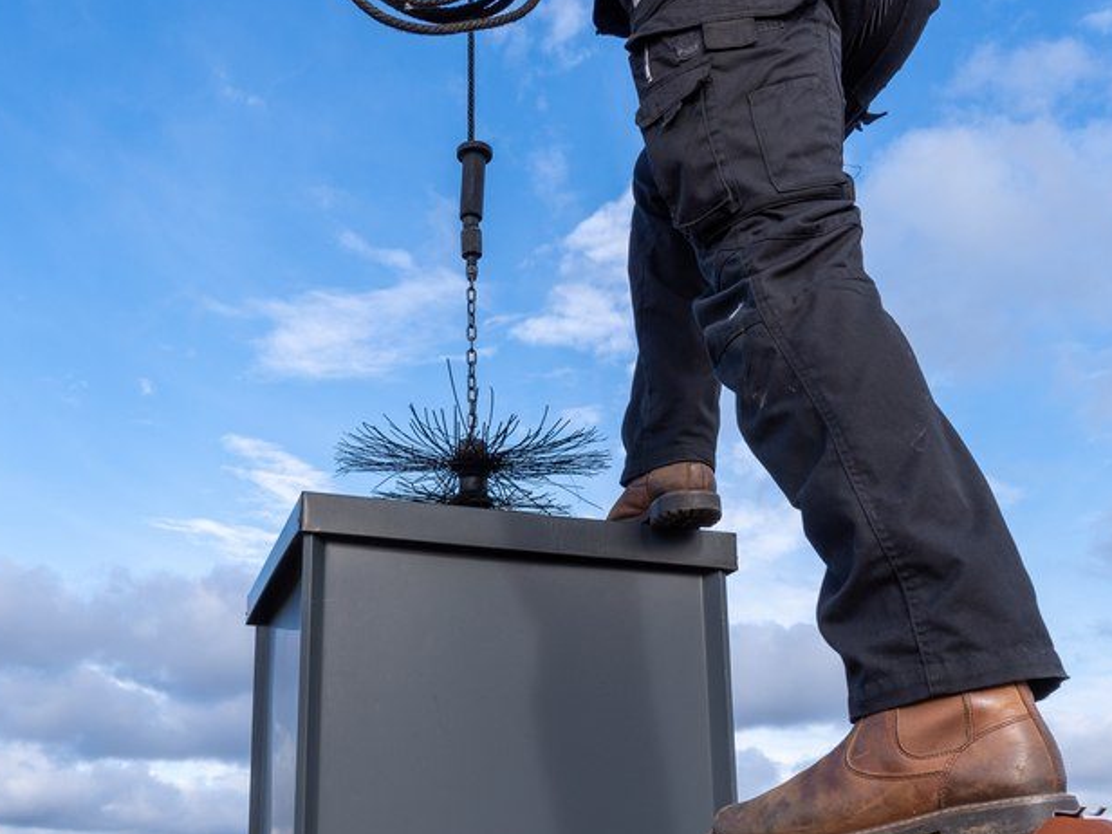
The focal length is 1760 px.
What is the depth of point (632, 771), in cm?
226.8
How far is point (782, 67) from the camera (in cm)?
171.0
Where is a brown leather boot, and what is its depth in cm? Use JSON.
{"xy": [910, 786], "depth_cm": 146.1}
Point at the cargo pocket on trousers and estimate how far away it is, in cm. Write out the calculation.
Position in the image: (683, 148)
Edge pixels: (667, 80), (701, 222)
Apparent span = √((701 - 667)² + (222 - 80)²) = 146 px
Real span ≈ 14.4 cm
Distance from the camera = focal length · real span / apparent span = 1760 · 14.4 / 146 = 173.6 cm
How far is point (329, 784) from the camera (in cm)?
213.7
